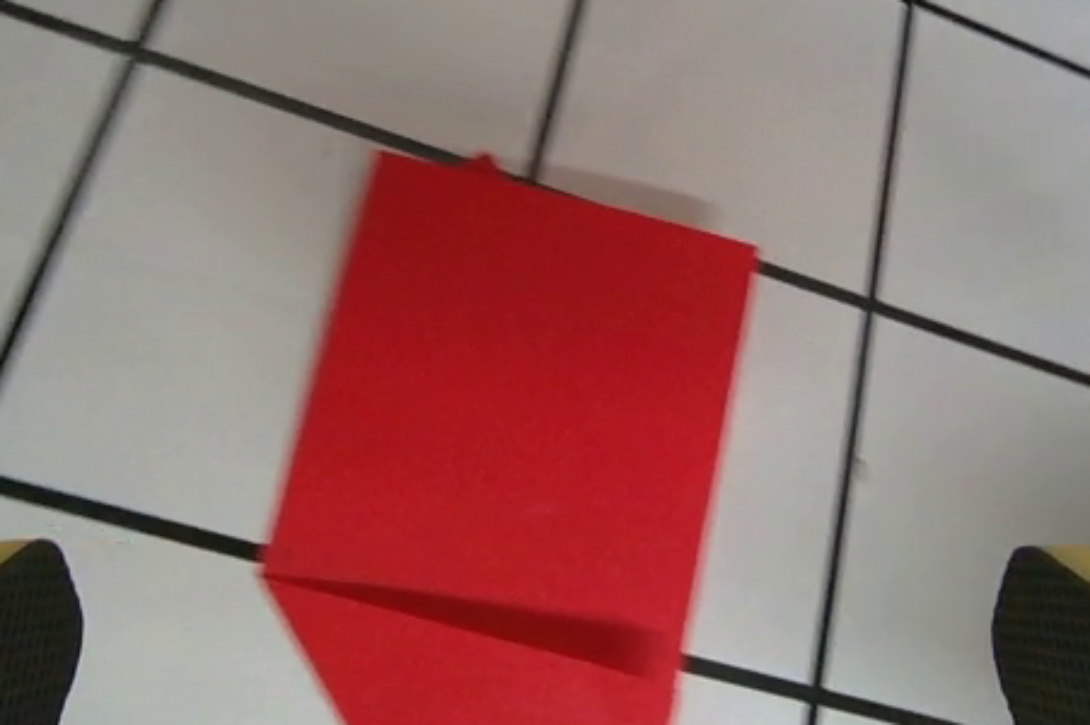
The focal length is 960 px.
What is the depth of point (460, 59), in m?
0.247
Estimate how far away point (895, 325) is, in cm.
26.0
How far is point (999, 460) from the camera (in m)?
0.258
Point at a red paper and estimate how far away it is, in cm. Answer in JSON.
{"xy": [482, 559], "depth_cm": 20.9}
